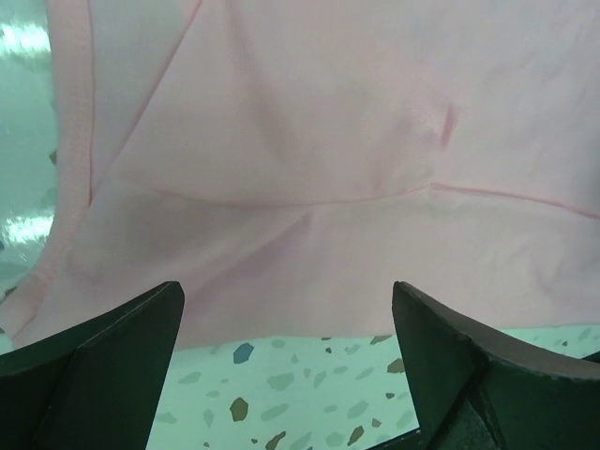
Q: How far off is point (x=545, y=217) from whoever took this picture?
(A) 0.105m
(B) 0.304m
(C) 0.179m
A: B
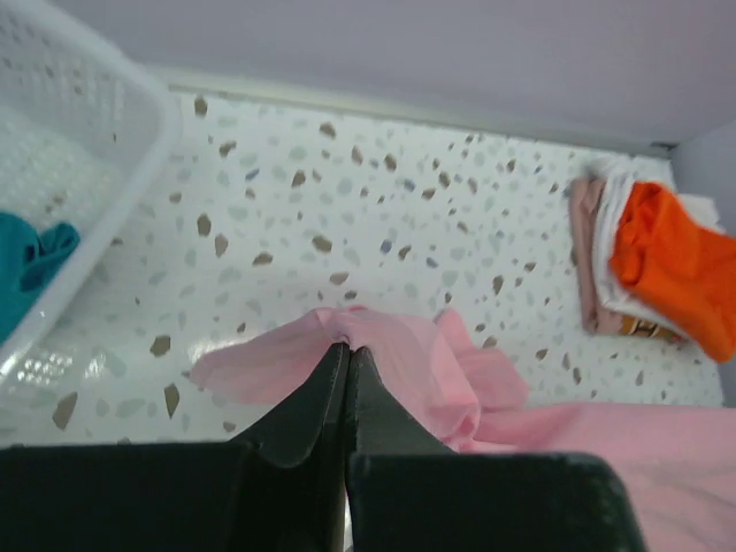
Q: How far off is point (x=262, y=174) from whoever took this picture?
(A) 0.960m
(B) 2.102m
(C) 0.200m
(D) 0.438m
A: D
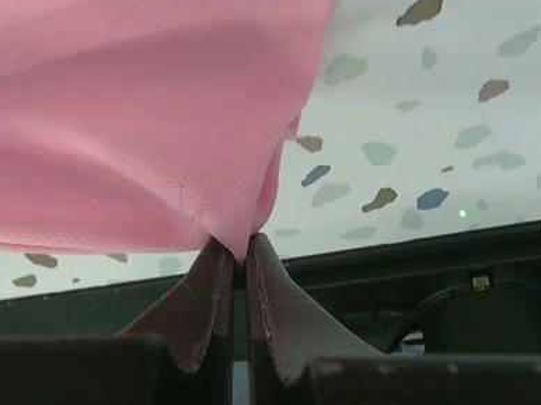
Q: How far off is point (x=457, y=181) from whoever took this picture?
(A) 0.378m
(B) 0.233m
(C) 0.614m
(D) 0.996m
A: B
